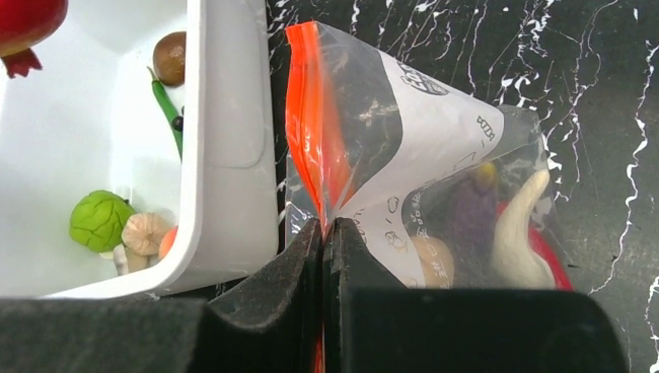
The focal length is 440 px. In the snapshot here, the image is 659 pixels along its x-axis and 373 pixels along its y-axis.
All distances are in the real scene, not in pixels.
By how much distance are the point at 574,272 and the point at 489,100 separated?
15.4 cm

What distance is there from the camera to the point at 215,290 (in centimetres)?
46.6

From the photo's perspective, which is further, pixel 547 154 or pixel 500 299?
pixel 547 154

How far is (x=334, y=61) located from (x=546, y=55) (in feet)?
0.911

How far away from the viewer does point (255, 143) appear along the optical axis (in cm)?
42.3

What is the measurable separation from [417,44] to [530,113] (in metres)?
0.132

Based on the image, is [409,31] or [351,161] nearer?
[351,161]

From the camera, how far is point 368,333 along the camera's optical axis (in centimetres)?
3.9

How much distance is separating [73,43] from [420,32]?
1.521ft

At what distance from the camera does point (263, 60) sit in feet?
1.578

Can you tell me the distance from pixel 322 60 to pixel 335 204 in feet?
0.193

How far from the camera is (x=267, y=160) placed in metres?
0.439

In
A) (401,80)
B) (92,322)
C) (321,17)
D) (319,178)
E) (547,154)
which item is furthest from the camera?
(321,17)

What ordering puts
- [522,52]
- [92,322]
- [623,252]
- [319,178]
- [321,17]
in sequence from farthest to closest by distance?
[321,17], [522,52], [623,252], [319,178], [92,322]

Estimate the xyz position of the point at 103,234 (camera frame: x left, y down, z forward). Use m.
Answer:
(0.251, 0.053, 0.501)

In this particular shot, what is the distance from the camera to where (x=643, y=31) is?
0.321m

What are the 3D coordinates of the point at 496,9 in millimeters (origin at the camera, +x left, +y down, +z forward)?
(-152, -161, 388)

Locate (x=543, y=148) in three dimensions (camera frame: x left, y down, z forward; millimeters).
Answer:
(-169, -30, 337)

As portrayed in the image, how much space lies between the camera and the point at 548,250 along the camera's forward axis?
1.039 ft

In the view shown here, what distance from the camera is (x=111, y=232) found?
0.503 m

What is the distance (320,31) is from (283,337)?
13.2 cm

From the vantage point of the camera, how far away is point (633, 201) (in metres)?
0.298

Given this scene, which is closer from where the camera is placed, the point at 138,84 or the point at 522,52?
the point at 522,52
